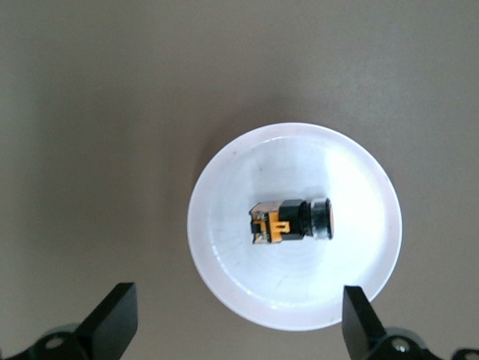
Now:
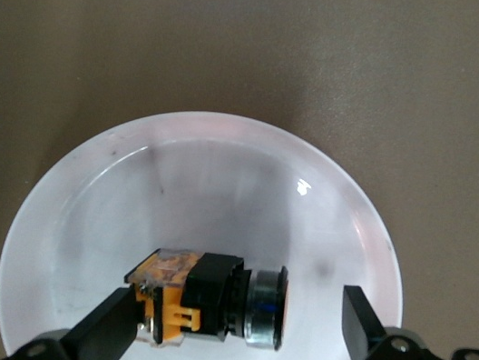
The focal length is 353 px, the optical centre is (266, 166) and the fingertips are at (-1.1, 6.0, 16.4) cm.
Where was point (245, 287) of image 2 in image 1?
[309, 210]
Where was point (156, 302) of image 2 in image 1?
[266, 221]
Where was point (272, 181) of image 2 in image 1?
[317, 154]
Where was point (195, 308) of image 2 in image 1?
[286, 221]
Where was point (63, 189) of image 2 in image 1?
[212, 175]
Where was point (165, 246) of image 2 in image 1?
[263, 200]
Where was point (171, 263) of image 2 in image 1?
[268, 206]
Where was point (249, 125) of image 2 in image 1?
[302, 127]
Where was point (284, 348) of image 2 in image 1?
[334, 238]
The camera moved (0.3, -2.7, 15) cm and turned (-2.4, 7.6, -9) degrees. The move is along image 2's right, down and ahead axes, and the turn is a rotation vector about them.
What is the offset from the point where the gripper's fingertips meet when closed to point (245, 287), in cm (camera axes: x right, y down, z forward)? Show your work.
Match in image 1: (309, 210)
Lens distortion: small
With the camera's turn undone = (309, 210) rotated by (2.4, -7.6, 9) degrees = (256, 197)
Parallax in y = 197 - 287 = -90 px
Pixels from centre = 197 - 166 = 31 px
Depth = (focal length × move down - pixels from centre × move ahead) / parallax = (353 × (-2.7) - 31 × 15) / (-90) = (-953.1 - 465) / (-90) = -1418.1 / (-90) = 15.8 cm
Right of the camera = (x - centre x) × depth / focal length = (245 - 266) × 15.8 / 353 = -0.9 cm
Down from the camera = (y - centre y) × depth / focal length = (287 - 166) × 15.8 / 353 = 5.4 cm
From the fingertips = (right, down, depth) - fingertips = (-0.9, 5.4, 15.8) - (-1.1, 6.0, 16.4) = (0.2, -0.6, -0.6) cm
Between the fingers? yes
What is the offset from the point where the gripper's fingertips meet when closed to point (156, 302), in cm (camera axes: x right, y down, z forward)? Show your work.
Match in image 1: (266, 221)
Lens distortion: small
With the camera's turn undone = (266, 221) rotated by (2.4, -7.6, 9) degrees = (212, 202)
Parallax in y = 202 - 302 = -100 px
Pixels from centre = 202 - 166 = 36 px
Depth = (focal length × move down - pixels from centre × move ahead) / parallax = (353 × (-2.7) - 36 × 15) / (-100) = (-953.1 - 540) / (-100) = -1493.1 / (-100) = 14.9 cm
Right of the camera = (x - centre x) × depth / focal length = (156 - 266) × 14.9 / 353 = -4.6 cm
Down from the camera = (y - centre y) × depth / focal length = (302 - 166) × 14.9 / 353 = 5.7 cm
From the fingertips = (right, down, depth) - fingertips = (-4.6, 5.7, 14.9) - (-1.1, 6.0, 16.4) = (-3.5, -0.3, -1.5) cm
Between the fingers? maybe
